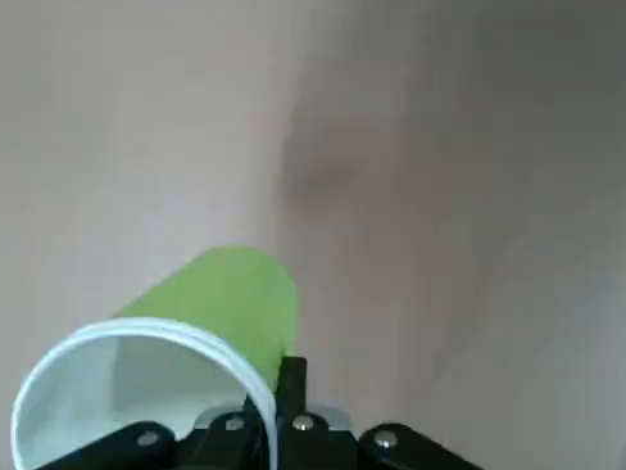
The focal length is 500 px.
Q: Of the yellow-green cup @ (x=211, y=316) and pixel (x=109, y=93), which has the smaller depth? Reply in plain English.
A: Depth-wise, of the yellow-green cup @ (x=211, y=316) and pixel (x=109, y=93), the nearer is the yellow-green cup @ (x=211, y=316).
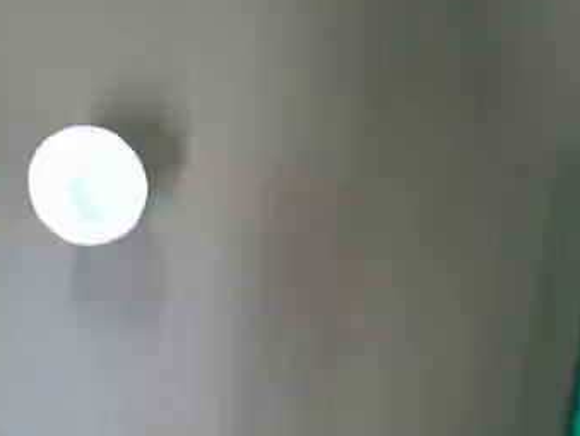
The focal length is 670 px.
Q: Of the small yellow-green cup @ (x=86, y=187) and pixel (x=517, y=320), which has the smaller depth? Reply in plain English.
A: Depth-wise, of the small yellow-green cup @ (x=86, y=187) and pixel (x=517, y=320), the nearer is the small yellow-green cup @ (x=86, y=187).
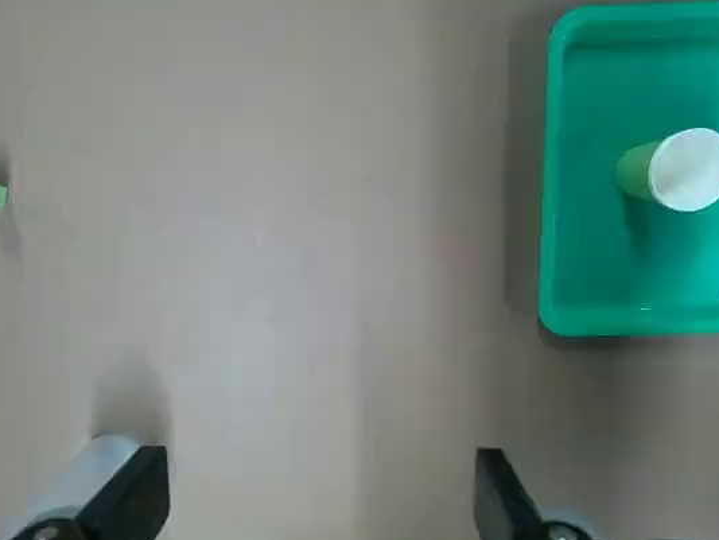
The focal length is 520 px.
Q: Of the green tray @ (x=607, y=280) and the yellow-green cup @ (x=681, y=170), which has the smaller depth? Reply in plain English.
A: Depth-wise, of the green tray @ (x=607, y=280) and the yellow-green cup @ (x=681, y=170), the nearer is the yellow-green cup.
